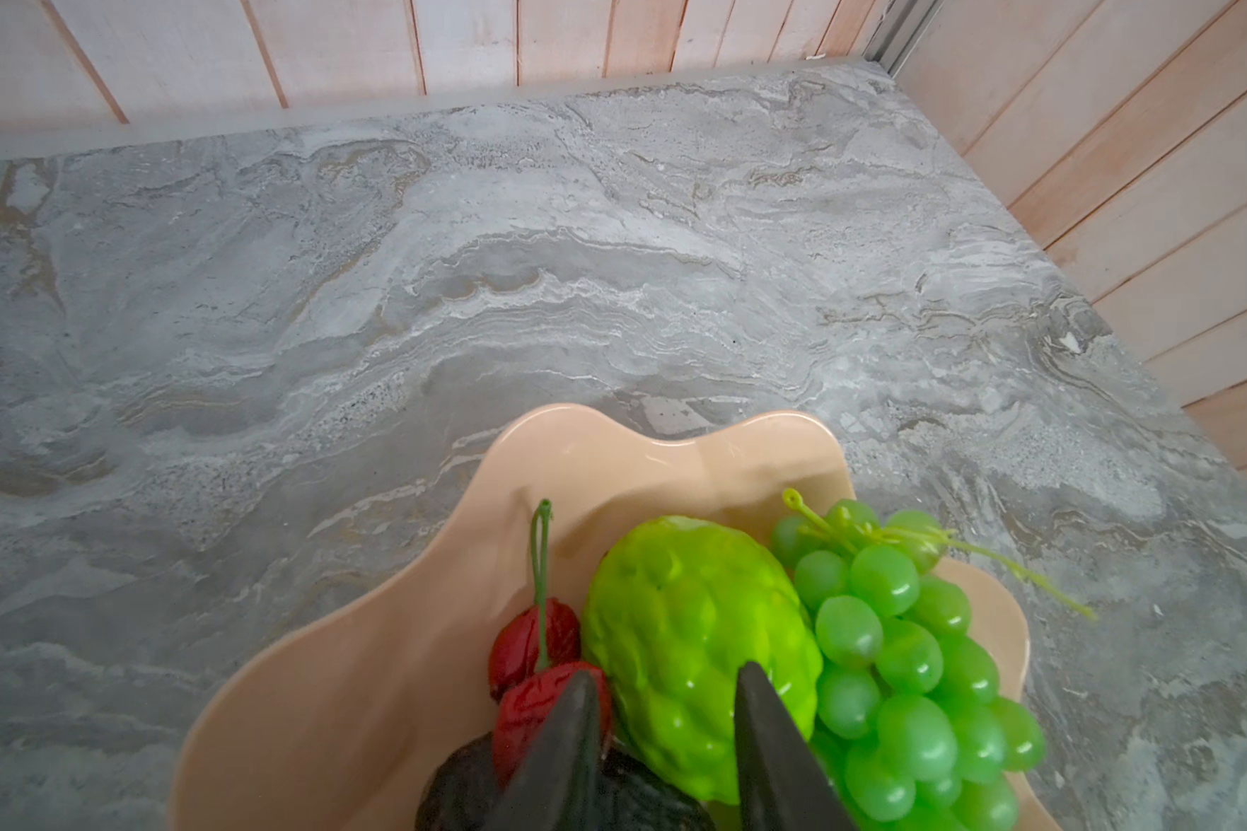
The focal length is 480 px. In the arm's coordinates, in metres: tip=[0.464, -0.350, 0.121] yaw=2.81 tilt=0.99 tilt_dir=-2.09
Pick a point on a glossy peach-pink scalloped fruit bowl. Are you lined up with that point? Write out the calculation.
Glossy peach-pink scalloped fruit bowl: pixel (318, 744)
Spot straight below the gripper: (623, 697)
Gap right in the image ≈ -0.070 m
Gap up in the image ≈ -0.009 m
Image right, in the arm's axes = (cos(yaw), sin(yaw)) = (cos(2.81), sin(2.81)) = (-0.946, 0.326)
Image up, in the arm's axes = (-sin(yaw), cos(yaw)) = (-0.326, -0.946)
Move = gap right * image right + gap up * image up = -0.070 * (-0.946, 0.326) + (-0.009) * (-0.326, -0.946) = (0.069, -0.014) m
New position = tip + move = (0.464, -0.350) + (0.069, -0.014) = (0.533, -0.364) m
Length of the move = sqrt(0.069^2 + (-0.014)^2) = 0.070 m
Lined up (within 0.02 m)? 0.070 >= 0.02, so no
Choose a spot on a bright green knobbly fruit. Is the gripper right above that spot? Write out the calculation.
Bright green knobbly fruit: pixel (690, 608)
Spot straight below the gripper: (623, 697)
Gap right in the image ≈ 0.016 m
Gap up in the image ≈ 0.019 m
Image right, in the arm's axes = (cos(yaw), sin(yaw)) = (cos(2.81), sin(2.81)) = (-0.946, 0.326)
Image up, in the arm's axes = (-sin(yaw), cos(yaw)) = (-0.326, -0.946)
Move = gap right * image right + gap up * image up = 0.016 * (-0.946, 0.326) + 0.019 * (-0.326, -0.946) = (-0.021, -0.013) m
New position = tip + move = (0.464, -0.350) + (-0.021, -0.013) = (0.443, -0.363) m
Length of the move = sqrt((-0.021)^2 + (-0.013)^2) = 0.025 m
Lined up (within 0.02 m)? 0.025 >= 0.02, so no
